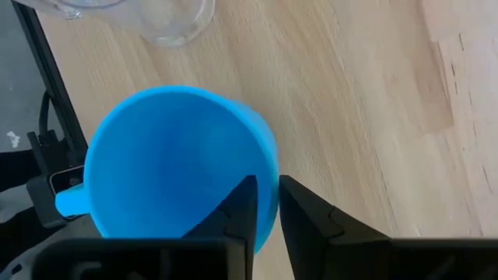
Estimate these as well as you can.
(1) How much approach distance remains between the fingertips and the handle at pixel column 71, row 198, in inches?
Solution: 0.5 in ahead.
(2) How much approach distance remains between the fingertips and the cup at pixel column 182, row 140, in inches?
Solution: 2.0 in ahead.
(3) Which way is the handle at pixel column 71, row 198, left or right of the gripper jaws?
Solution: Left.
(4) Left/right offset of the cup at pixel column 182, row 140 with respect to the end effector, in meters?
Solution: Approximately 0.051 m left.
